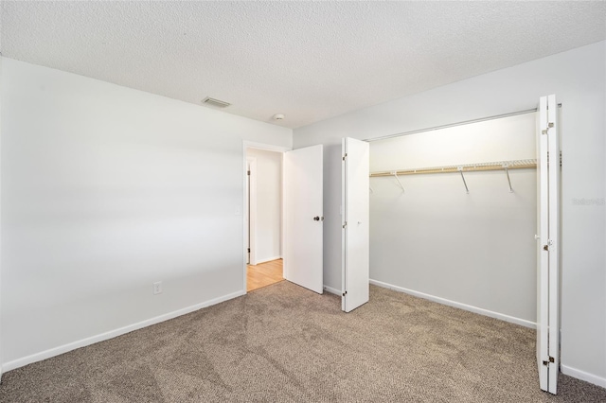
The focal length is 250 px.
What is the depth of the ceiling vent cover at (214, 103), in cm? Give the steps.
Edge pixels: (203, 99), (229, 106)
Actual span ≈ 31.3 cm
Span in the image = sqrt((229 - 203)^2 + (106 - 99)^2) = 27 px
Depth = focal length * actual span / span in the image = 250 * 31.3 / 27 = 289.8 cm
